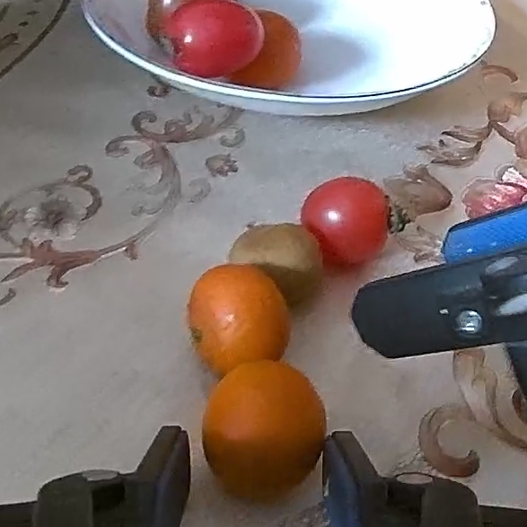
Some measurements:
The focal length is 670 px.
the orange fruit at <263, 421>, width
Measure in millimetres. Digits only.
30
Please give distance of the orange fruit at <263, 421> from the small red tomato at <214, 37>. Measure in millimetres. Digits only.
138
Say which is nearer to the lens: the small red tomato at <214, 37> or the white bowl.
small red tomato
